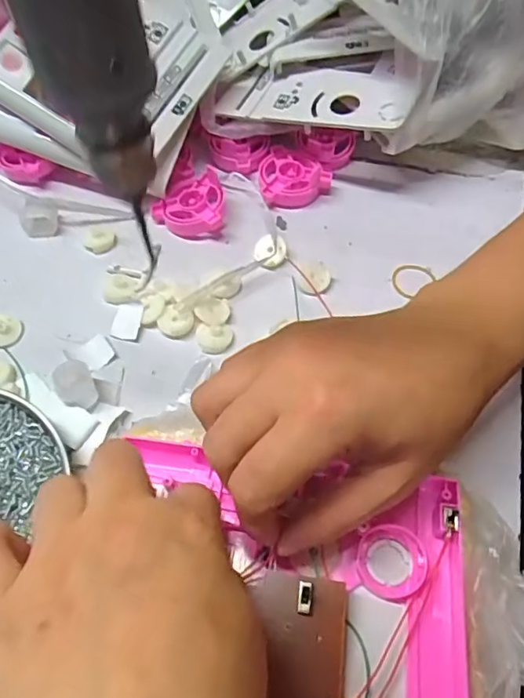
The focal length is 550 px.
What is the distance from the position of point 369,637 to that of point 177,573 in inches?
4.69

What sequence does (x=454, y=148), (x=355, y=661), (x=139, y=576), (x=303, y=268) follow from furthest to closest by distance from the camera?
(x=454, y=148) > (x=303, y=268) > (x=355, y=661) > (x=139, y=576)

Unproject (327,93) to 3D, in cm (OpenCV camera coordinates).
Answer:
(4.8, -18.5, 39.9)

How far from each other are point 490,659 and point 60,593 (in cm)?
17.5

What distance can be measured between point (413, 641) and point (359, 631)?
0.023 meters

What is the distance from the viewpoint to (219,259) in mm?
389

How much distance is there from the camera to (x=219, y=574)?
171 mm

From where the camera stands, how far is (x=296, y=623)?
0.752 feet

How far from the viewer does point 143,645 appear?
0.146 m

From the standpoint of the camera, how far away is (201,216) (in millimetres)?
392

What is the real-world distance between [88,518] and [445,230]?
331mm

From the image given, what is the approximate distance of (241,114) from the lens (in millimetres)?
407

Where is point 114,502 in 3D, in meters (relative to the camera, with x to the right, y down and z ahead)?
(-0.051, 0.053, 0.191)

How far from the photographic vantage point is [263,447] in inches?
7.95

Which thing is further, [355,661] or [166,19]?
[166,19]

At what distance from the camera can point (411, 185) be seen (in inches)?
17.10

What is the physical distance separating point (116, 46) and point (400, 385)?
14.2cm

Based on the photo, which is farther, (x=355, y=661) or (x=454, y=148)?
(x=454, y=148)

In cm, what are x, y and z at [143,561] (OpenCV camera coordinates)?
(-3.6, 6.5, 16.7)

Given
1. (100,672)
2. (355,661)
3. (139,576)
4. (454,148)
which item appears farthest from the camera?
(454,148)

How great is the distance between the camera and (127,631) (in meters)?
0.149

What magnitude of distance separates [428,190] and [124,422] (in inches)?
11.36
